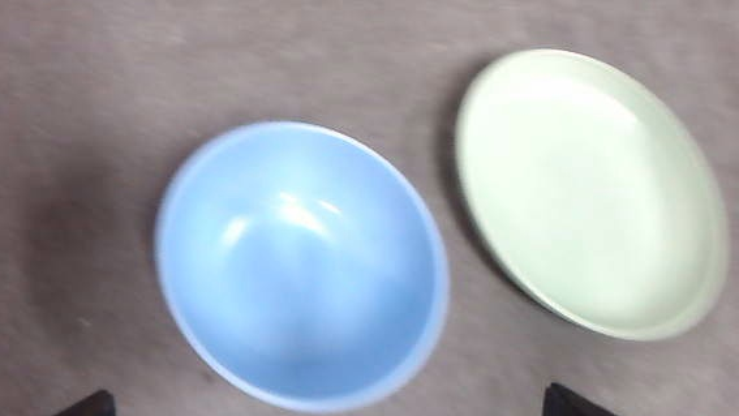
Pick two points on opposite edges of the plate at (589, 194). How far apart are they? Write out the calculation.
Real span: about 20.7 cm
Edge pixels: (500, 58), (682, 332)
Apparent span = sqrt((682 - 500)^2 + (332 - 58)^2) = 329 px
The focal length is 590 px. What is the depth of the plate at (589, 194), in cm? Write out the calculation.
Depth = focal length * real span / apparent span = 590 * 20.7 / 329 = 37.1 cm
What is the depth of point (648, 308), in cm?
38.2
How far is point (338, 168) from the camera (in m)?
0.31
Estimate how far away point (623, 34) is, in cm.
47.9
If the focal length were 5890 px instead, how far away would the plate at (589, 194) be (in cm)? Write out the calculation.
Depth = focal length * real span / apparent span = 5890 * 20.7 / 329 = 370.6 cm
